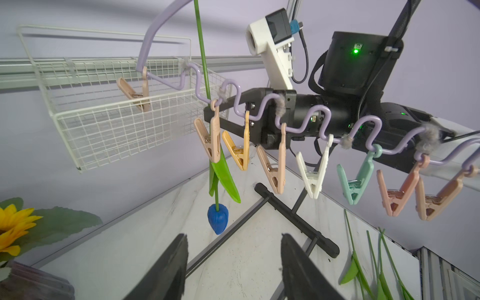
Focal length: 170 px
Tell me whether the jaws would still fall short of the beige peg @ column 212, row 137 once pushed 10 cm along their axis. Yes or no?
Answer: Yes
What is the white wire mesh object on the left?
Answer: A wire basket
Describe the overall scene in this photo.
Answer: A row of pastel clothes pegs hangs from a wavy plastic hanger in front of a black robot arm, with a white wire basket mounted on a wall to the left. An artificial flower with a blue head hangs upside down among the pegs, and more artificial flowers are at the lower left and lower right. Two dark gripper fingers reach in from the bottom edge.
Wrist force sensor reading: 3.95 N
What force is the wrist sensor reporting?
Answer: The wrist force sensor is reporting 3.95 N.
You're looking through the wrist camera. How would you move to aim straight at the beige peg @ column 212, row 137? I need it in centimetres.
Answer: 3.0 cm to the left / 0.3 cm up
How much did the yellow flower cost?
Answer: The photo doesn't show what the yellow flower cost, so I can't tell.
